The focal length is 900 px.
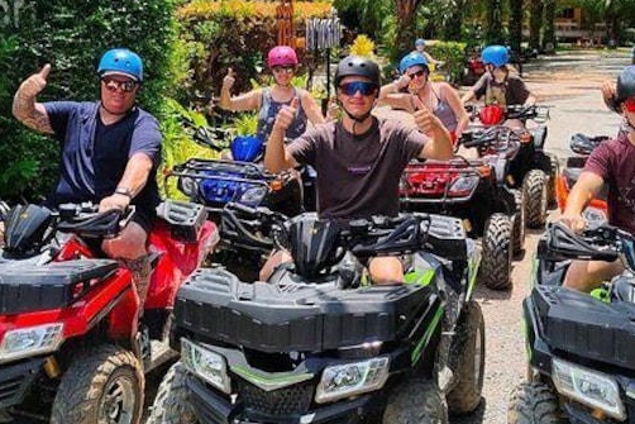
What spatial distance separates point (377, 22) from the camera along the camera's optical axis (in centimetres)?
3379

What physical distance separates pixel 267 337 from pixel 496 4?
3025cm

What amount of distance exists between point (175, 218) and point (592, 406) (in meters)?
2.82

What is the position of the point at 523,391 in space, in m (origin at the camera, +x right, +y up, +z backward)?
(0.80, -0.70, -3.54)

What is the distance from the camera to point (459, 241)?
4489mm

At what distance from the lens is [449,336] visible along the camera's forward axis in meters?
4.22

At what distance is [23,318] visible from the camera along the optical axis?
12.9ft

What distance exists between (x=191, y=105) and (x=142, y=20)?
4574 mm

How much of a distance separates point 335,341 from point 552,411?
0.88m

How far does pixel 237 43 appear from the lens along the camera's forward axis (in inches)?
547

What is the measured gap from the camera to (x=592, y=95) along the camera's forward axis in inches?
871

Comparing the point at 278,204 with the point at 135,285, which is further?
the point at 278,204

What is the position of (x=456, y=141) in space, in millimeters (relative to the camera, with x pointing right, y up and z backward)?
(1185, 606, -7650)

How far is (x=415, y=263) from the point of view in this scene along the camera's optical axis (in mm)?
4147

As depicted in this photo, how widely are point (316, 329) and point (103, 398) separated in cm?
130

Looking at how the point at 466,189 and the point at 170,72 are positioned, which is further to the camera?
the point at 170,72

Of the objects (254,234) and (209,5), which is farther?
(209,5)

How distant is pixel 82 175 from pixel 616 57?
38.2 m

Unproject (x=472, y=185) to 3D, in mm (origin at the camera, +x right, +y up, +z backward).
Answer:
(1161, 199, -6714)

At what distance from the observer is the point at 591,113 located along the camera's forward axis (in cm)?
1833

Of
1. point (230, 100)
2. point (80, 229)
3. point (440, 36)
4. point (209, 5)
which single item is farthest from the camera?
point (440, 36)

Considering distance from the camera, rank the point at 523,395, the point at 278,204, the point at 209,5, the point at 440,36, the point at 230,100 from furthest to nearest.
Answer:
1. the point at 440,36
2. the point at 209,5
3. the point at 230,100
4. the point at 278,204
5. the point at 523,395

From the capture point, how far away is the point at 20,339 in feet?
12.8
